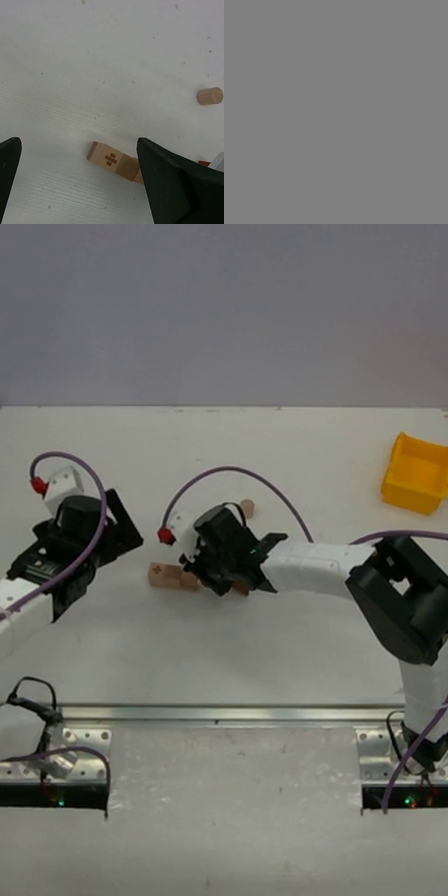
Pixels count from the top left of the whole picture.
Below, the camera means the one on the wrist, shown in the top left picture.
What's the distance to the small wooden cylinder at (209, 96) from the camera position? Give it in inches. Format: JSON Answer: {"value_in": 13.4}
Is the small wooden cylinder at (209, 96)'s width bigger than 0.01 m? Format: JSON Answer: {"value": true}
